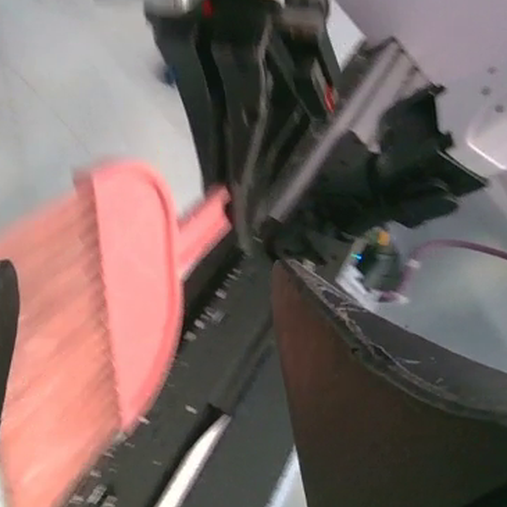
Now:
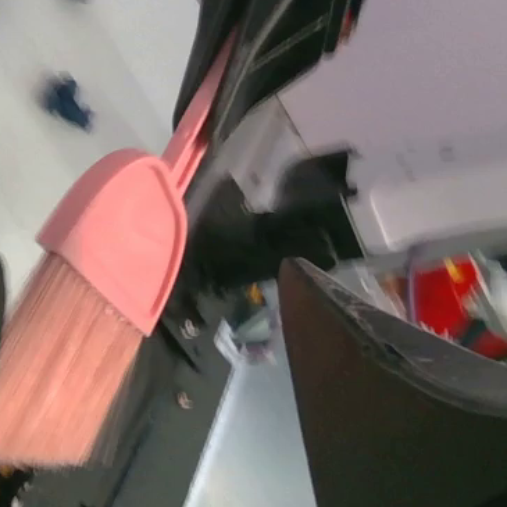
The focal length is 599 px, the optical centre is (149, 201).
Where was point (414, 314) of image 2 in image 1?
out of view
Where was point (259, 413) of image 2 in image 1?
hidden
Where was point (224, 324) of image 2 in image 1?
[347, 265]
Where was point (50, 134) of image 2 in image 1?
[167, 100]
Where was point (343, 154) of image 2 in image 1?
[441, 87]
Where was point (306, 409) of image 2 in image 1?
on the gripper
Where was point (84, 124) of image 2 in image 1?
hidden
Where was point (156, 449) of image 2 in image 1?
[276, 363]
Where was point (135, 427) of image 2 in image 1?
[255, 343]
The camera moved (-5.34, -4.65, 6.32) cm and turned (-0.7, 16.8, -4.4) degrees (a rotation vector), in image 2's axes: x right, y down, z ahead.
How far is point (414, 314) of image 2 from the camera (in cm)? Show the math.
Same point in image 1: out of view, so can't triangulate
Depth by eye ≈ 90.1 cm
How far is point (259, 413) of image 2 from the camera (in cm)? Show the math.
Same point in image 1: hidden, so can't triangulate
Depth by eye ≈ 51.0 cm
